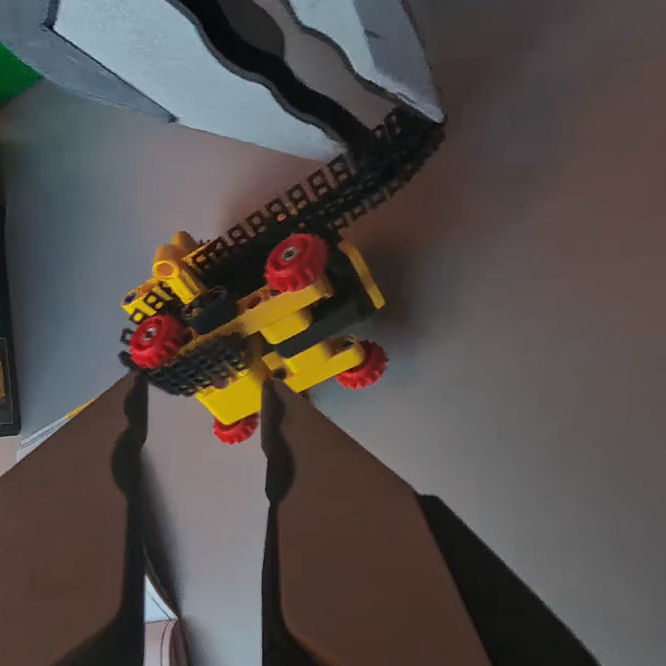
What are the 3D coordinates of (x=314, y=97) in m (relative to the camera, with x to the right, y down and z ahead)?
(-0.008, -0.065, 0.176)

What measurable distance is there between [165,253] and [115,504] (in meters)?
0.102

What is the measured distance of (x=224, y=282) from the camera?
0.575 ft

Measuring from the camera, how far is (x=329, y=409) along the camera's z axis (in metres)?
0.214

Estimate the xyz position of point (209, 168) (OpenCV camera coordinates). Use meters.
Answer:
(-0.056, -0.069, 0.252)

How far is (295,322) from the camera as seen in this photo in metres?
0.170

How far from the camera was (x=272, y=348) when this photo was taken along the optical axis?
17.8cm

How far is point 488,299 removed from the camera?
193 mm

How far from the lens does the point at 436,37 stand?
0.689 ft

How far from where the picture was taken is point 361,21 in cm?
15.1

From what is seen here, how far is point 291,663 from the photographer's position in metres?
0.065

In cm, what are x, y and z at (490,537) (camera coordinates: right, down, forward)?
(4.7, 6.6, 18.3)

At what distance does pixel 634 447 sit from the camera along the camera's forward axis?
0.170 metres
